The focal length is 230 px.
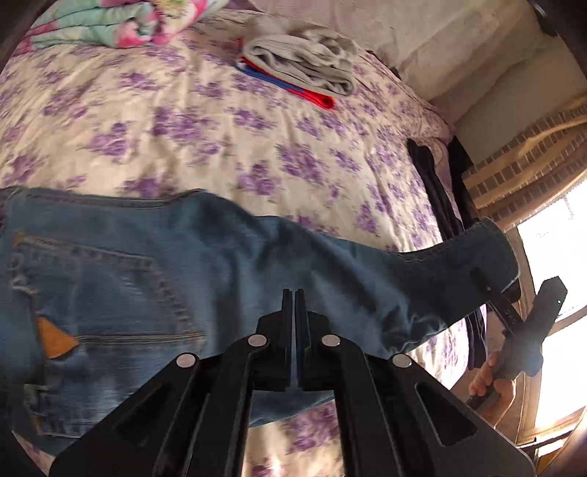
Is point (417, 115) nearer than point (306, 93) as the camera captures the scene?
No

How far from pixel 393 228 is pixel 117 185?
36.6cm

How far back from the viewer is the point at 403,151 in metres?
0.567

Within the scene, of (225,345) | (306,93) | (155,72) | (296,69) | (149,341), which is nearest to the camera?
(149,341)

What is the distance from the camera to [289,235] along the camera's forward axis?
0.181 meters

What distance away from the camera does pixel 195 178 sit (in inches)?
7.26

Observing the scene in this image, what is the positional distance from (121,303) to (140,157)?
12.7 cm

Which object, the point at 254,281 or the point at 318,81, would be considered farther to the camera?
the point at 318,81

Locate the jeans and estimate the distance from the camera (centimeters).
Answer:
(220, 264), 15.1 centimeters

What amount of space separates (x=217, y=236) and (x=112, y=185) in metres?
0.101

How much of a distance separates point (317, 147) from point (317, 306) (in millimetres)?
228

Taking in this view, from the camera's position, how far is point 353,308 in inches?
7.73

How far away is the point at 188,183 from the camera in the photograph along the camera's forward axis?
0.588ft

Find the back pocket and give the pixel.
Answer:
(96, 293)

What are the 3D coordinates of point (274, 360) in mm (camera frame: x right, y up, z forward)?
(-6, -42, 71)

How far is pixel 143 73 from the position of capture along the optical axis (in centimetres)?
17.2

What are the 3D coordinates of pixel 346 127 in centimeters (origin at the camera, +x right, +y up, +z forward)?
(10.6, 22.0, 39.0)

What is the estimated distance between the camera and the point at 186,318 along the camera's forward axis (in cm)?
12.6

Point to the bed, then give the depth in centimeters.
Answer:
(220,121), 22.6 centimeters

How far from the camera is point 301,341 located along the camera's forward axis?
81 mm
